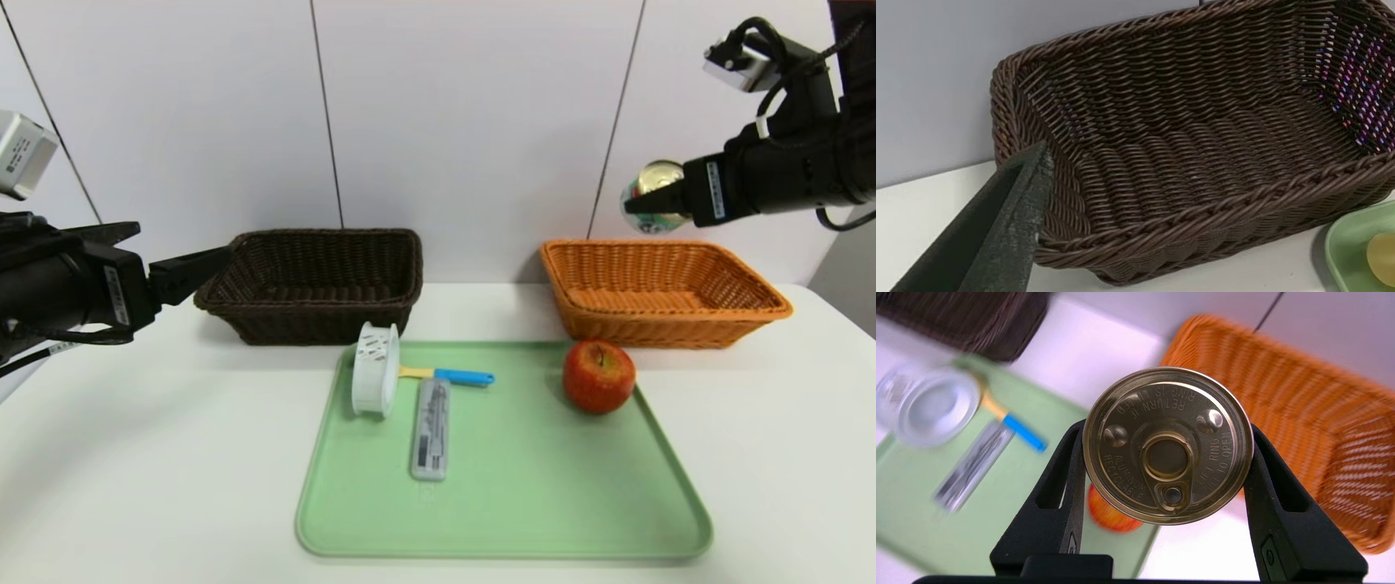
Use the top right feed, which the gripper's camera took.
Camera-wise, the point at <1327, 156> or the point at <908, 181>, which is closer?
the point at <1327, 156>
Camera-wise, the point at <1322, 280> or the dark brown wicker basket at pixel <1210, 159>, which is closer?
the point at <1322, 280>
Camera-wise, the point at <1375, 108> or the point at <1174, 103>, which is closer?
the point at <1375, 108>
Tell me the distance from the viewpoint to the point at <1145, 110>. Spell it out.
four hundred fifty-five millimetres
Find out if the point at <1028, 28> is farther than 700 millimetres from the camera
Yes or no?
no
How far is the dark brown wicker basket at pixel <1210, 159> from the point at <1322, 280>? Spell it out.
one hundred thirty-five millimetres
